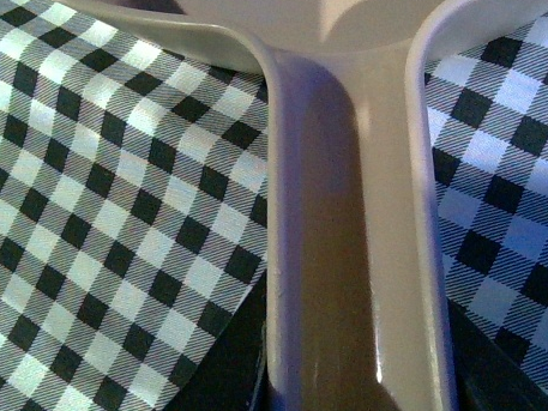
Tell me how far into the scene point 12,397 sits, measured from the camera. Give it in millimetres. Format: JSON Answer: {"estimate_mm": 166}
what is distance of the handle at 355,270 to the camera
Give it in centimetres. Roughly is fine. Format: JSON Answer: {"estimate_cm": 10}
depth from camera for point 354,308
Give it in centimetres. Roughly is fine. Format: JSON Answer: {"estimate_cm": 10}
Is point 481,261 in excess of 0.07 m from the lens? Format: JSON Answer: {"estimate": true}
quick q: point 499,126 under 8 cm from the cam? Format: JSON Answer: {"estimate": false}
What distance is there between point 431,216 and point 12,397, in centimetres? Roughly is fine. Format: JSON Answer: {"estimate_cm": 15}
